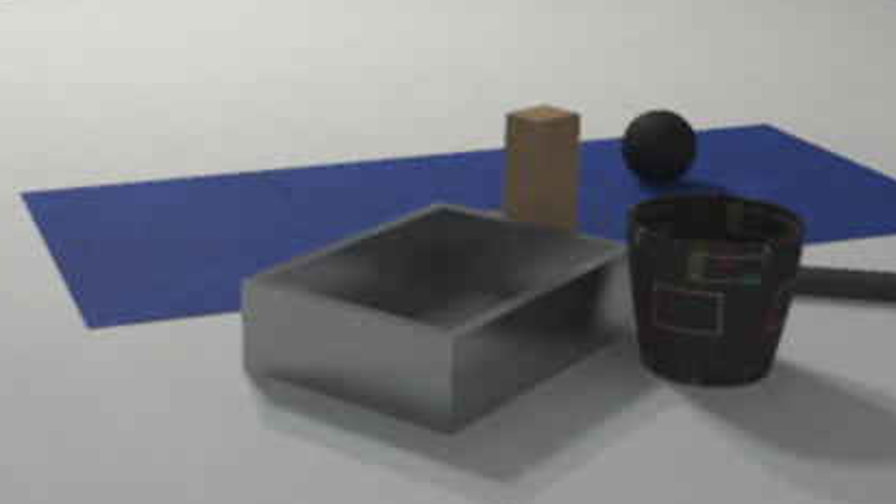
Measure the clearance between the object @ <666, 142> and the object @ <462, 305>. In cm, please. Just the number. 19.1
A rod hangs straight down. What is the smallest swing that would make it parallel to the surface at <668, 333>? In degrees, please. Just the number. 10
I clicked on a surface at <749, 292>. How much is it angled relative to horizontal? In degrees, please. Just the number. 84
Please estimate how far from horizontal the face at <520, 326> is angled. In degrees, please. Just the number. 90
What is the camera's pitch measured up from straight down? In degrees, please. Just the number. 71
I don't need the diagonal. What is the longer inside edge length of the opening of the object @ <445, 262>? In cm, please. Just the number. 12.7
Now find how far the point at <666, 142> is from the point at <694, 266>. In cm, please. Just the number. 28.3
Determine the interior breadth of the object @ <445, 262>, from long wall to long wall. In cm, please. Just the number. 9.3
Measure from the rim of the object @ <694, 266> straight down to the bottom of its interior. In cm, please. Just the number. 6.1
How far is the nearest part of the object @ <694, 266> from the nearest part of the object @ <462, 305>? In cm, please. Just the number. 0.7
